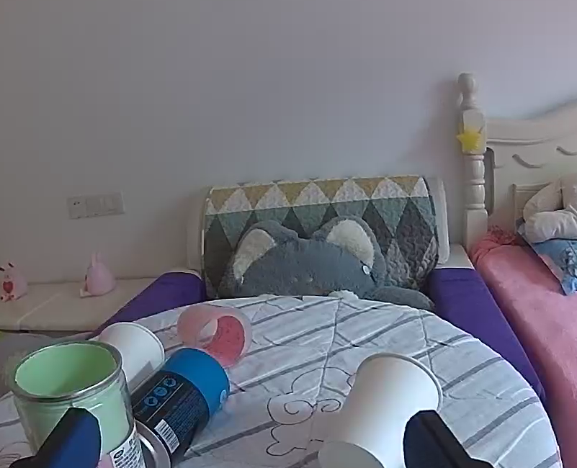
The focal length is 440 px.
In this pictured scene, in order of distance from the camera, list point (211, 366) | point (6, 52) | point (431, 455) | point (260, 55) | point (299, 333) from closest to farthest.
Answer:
1. point (431, 455)
2. point (211, 366)
3. point (299, 333)
4. point (260, 55)
5. point (6, 52)

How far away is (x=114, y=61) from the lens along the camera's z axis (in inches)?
55.80

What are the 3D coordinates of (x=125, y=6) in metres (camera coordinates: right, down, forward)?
(-0.548, -0.830, 1.363)

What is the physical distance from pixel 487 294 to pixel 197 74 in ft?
3.561

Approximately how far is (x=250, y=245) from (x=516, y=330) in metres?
0.695

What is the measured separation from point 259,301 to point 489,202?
3.123 ft

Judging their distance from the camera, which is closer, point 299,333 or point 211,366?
point 211,366

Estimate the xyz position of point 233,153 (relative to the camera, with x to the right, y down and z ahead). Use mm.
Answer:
(-173, -265, 1425)

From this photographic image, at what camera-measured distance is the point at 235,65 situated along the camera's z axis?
135.8cm

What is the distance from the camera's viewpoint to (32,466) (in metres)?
0.074

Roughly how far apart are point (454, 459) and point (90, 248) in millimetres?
1712

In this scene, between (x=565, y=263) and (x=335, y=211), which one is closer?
(x=565, y=263)

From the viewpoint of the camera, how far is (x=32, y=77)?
1.480 meters

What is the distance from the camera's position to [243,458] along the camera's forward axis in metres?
0.314

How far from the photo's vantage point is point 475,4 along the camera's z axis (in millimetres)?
1177

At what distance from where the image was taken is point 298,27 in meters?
1.294

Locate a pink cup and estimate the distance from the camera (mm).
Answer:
(215, 333), 455 mm

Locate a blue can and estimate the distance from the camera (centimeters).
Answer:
(179, 399), 31.6 centimeters

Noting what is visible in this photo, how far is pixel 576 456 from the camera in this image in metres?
0.482
